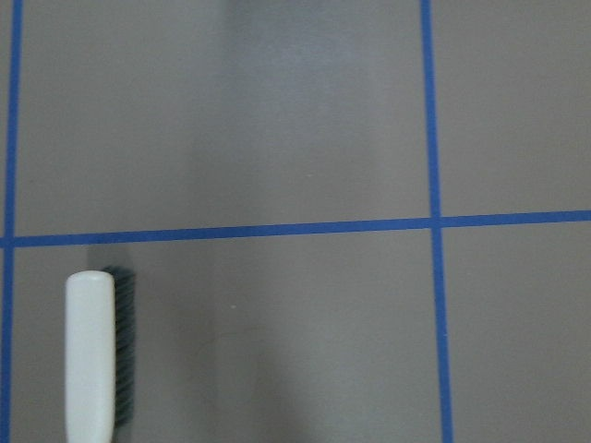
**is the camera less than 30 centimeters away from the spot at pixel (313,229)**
Nope

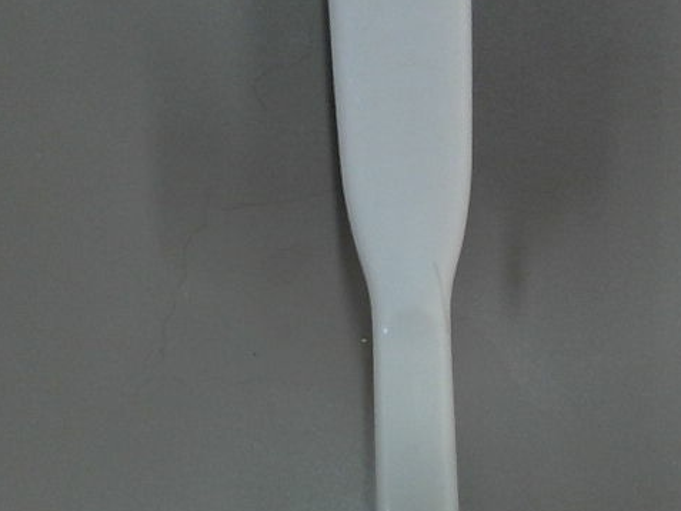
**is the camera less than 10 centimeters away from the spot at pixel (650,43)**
Nope

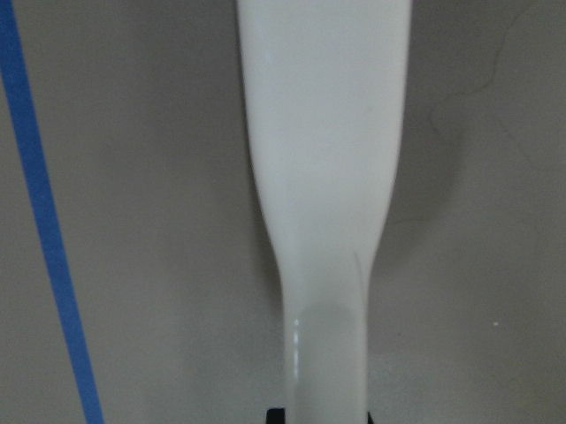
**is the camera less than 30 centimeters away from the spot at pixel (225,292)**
Yep

